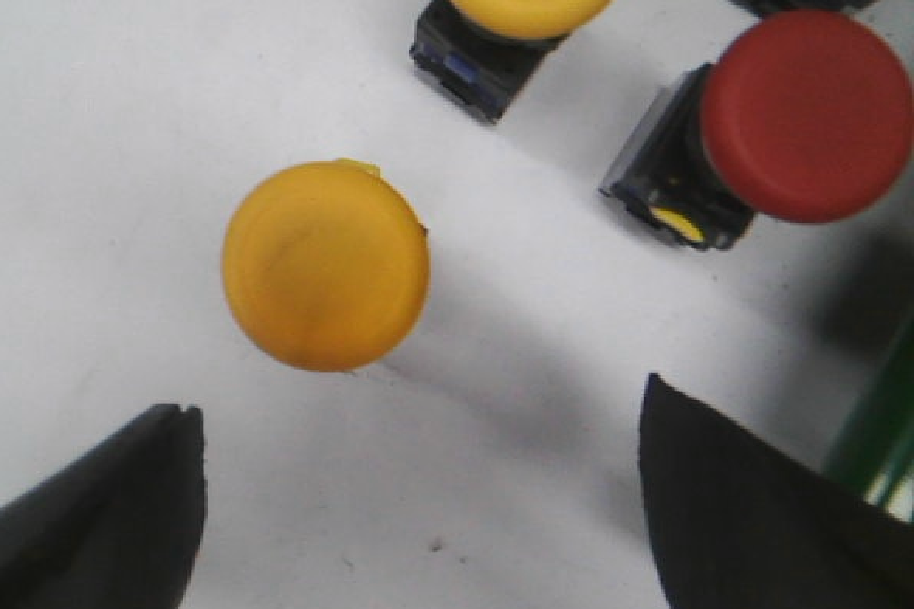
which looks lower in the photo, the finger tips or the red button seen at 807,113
The finger tips.
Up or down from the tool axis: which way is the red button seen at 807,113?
Up.
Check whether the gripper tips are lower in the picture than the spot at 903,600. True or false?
False.
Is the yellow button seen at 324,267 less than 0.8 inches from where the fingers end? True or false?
False.
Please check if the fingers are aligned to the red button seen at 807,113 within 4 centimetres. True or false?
False.
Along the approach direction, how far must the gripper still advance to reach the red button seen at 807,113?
Around 4.3 centimetres.
